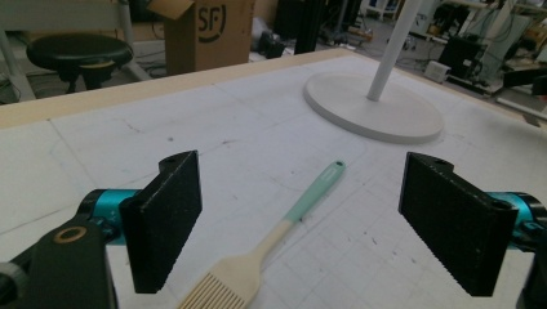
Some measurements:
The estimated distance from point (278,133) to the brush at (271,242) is 6 inches.
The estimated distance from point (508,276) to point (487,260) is 8 inches.
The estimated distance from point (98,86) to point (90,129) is 36 inches.
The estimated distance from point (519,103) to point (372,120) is 134 inches.
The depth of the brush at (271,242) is 8 inches.
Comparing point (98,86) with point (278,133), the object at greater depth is point (98,86).
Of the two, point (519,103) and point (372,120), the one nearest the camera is point (372,120).
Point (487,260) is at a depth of 3 inches.
